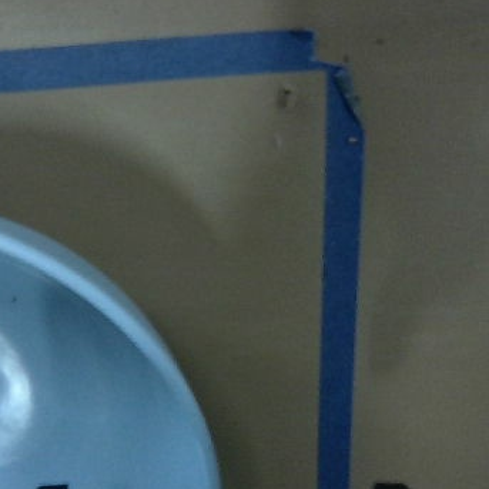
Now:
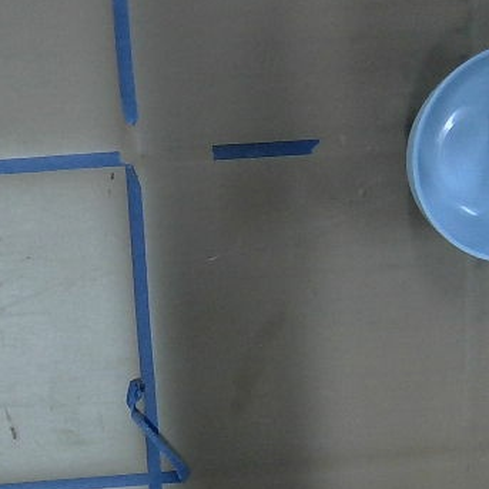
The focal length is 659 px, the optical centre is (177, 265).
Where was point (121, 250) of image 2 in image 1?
[292, 288]
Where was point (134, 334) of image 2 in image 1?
[307, 470]
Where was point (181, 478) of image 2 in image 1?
out of view
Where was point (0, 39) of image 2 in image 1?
out of view
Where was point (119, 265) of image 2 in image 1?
[282, 324]
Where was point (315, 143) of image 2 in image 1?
out of view
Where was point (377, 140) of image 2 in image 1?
out of view
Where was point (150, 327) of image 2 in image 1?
[345, 456]
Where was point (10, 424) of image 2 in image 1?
out of view
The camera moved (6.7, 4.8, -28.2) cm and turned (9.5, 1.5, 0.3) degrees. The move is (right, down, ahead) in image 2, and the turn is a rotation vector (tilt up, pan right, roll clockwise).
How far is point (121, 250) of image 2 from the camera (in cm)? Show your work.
Match in image 1: (292, 288)
Lens distortion: small
Without the rotation = (292, 288) rotated by (-9.5, -1.5, -0.3) degrees = (277, 398)
Shift in x = 277 − 121 = 156 px
Pixels from centre = 277 − 177 = 100 px
Depth = (focal length × move right − pixels from centre × move ahead) ÷ shift = (659 × 6.7 − 100 × (-28.2)) ÷ 156 = (4415.3 − (-2820)) ÷ 156 = 7235.3 ÷ 156 = 46.4 cm
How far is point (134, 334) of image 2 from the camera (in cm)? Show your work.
Match in image 1: (307, 470)
Lens distortion: small
Without the rotation = (307, 470) rotated by (-9.5, -1.5, -0.3) degrees = (299, 595)
Shift in y = 595 − 334 = 261 px
Pixels from centre = 595 − 265 = 330 px
Depth = (focal length × move down − pixels from centre × move ahead) ÷ shift = (659 × 4.8 − 330 × (-28.2)) ÷ 261 = (3163.2 − (-9306)) ÷ 261 = 12469.2 ÷ 261 = 47.8 cm
